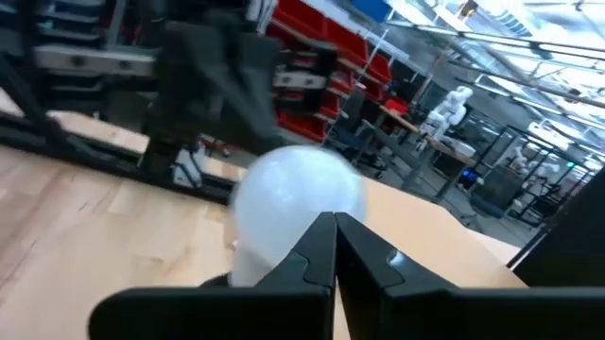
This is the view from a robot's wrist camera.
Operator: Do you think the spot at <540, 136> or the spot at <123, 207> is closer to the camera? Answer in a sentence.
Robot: Of the two, the spot at <540, 136> and the spot at <123, 207>, the one nearest the camera is the spot at <123, 207>.
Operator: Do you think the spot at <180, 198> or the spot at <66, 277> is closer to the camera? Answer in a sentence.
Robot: Of the two, the spot at <180, 198> and the spot at <66, 277>, the one nearest the camera is the spot at <66, 277>.
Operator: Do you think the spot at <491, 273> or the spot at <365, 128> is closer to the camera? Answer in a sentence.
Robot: Of the two, the spot at <491, 273> and the spot at <365, 128>, the one nearest the camera is the spot at <491, 273>.
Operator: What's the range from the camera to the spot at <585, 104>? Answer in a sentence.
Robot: From where the picture was taken, the spot at <585, 104> is about 170.3in away.
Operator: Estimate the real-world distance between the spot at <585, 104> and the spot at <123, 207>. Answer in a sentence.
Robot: The spot at <585, 104> and the spot at <123, 207> are 230.6in apart.
